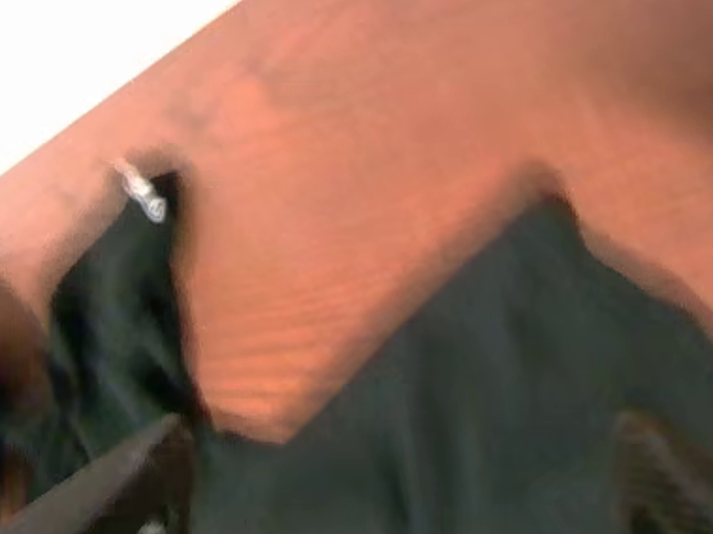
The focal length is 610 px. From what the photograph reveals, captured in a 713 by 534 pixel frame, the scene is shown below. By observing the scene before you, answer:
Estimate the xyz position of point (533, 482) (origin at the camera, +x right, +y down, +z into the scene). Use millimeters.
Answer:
(76, 91, 259)

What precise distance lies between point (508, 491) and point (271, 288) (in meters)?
0.18

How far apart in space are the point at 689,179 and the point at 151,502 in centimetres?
22.6

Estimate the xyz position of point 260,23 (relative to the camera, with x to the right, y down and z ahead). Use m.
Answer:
(-0.066, -0.170, 0.421)

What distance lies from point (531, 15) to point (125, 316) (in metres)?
0.36

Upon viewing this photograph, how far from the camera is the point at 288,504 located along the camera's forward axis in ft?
1.14

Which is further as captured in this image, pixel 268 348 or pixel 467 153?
pixel 268 348

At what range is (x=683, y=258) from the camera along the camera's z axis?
229 millimetres

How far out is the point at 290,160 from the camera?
38.3 centimetres

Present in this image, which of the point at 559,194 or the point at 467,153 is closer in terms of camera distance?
the point at 559,194

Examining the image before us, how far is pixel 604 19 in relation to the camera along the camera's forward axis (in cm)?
26.0

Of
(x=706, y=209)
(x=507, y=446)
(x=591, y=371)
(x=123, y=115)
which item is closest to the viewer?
(x=706, y=209)

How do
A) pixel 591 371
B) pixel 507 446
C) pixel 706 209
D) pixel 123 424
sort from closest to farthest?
pixel 706 209 → pixel 591 371 → pixel 507 446 → pixel 123 424

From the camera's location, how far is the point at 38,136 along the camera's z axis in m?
0.63

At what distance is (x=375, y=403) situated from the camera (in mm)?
317

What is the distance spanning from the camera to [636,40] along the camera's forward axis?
0.25 meters

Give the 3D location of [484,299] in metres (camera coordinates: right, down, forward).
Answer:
(0.060, 0.015, 0.284)

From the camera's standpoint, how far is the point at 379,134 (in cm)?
33.9

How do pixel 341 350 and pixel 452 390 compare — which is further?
pixel 341 350

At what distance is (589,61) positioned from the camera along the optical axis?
10.35 inches

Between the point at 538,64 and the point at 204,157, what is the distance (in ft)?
0.84

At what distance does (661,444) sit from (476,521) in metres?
0.22

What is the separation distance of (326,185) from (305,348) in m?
0.10
